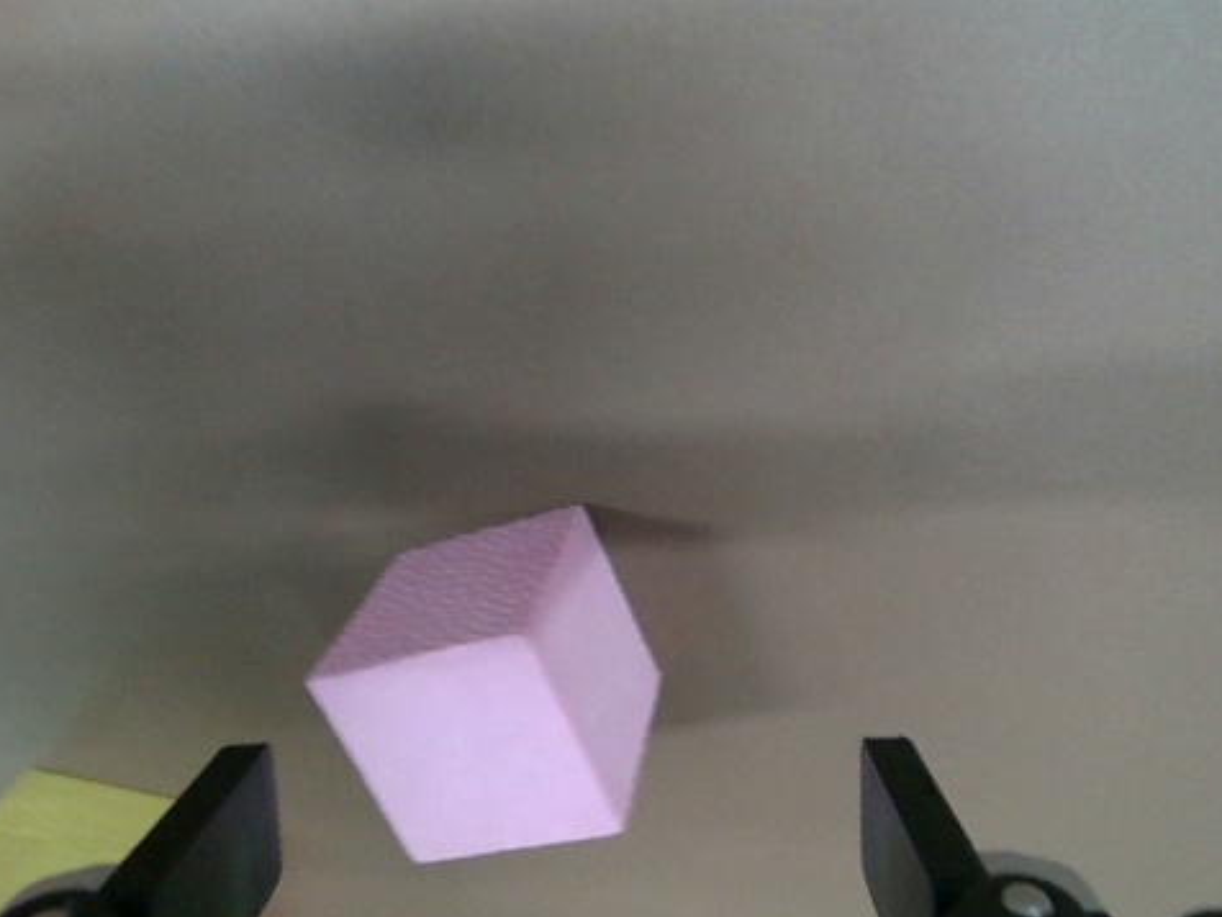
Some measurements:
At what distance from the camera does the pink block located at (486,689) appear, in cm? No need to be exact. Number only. 23
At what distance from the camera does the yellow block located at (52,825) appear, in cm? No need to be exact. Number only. 34
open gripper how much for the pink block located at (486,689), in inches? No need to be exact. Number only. 3
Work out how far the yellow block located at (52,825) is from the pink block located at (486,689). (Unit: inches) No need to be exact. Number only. 9
